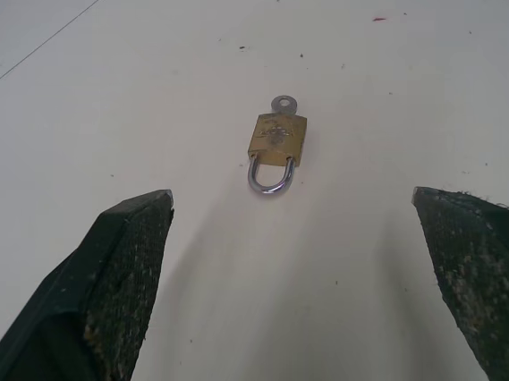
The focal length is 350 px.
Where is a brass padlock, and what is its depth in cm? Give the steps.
Pixel: (276, 144)
Edges: (252, 138), (300, 151)
Size in pixels = √((300 - 252)² + (151 - 138)²) = 50 px
Real size ≈ 2.2 cm
Distance from the camera = focal length × real size / size in pixels = 350 × 2.2 / 50 = 15.4 cm
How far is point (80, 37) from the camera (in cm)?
24.5
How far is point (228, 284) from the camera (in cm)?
12.8
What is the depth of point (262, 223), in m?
0.141
